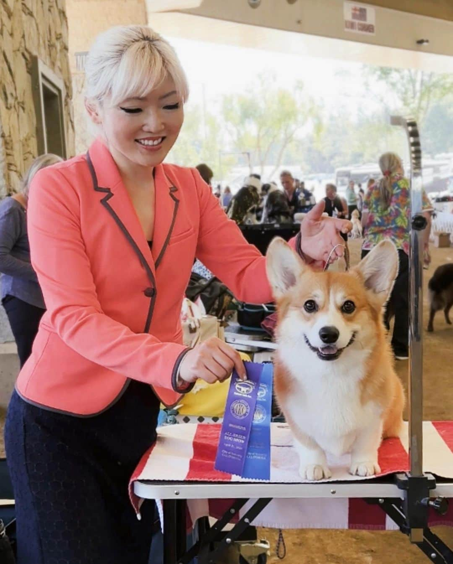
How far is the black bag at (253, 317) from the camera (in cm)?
373.6
